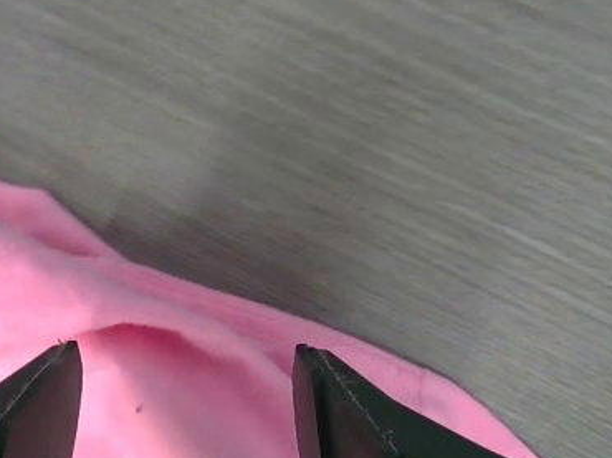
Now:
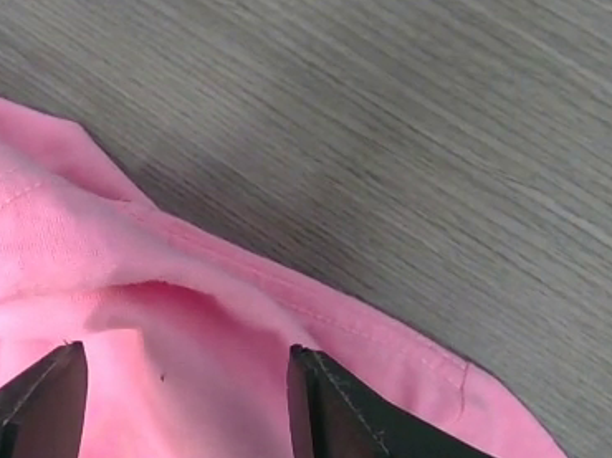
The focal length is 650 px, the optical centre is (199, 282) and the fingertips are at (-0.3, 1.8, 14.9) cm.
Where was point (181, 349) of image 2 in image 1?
[154, 382]
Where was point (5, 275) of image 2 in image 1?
out of view
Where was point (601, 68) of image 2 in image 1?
[502, 91]
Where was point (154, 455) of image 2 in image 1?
out of view
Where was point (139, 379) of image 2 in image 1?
[119, 414]
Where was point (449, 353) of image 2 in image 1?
[404, 361]
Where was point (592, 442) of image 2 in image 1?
[548, 429]
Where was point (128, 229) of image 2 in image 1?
[98, 279]
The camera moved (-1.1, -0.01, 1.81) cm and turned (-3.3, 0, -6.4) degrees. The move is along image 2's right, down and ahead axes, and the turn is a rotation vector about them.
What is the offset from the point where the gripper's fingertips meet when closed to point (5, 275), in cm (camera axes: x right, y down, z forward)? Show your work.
In image 1: out of view, so can't triangulate
Estimated depth ≈ 14.8 cm
Right of the camera = (x − centre x) × depth / focal length = (5 − 199) × 14.8 / 650 = -4.4 cm
Down from the camera = (y − centre y) × depth / focal length = (275 − 282) × 14.8 / 650 = -0.2 cm
From the fingertips = (right, down, depth) − fingertips = (-4.4, -0.2, 14.8) − (-0.3, 1.8, 14.9) = (-4.1, -2.0, -0.1) cm
Between the fingers? maybe
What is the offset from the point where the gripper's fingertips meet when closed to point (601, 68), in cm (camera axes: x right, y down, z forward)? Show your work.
In image 1: (502, 91)
Lens distortion: small
Corrected for the turn = (502, 91) rotated by (3.3, 0, 6.4) degrees = (529, 86)
Shift in x = 529 − 601 = -72 px
Pixels from centre = 529 − 199 = 330 px
Depth = (focal length × move right − pixels from centre × move ahead) / shift = (650 × (-1.1) − 330 × 1.81) / (-72) = (-715 − 597.3) / (-72) = -1312.3 / (-72) = 18.2 cm
Right of the camera ≈ 11.4 cm
Down from the camera ≈ -6.1 cm
From the fingertips = (right, down, depth) − fingertips = (11.4, -6.1, 18.2) − (-0.3, 1.8, 14.9) = (11.7, -7.9, 3.3) cm
Between the fingers? no
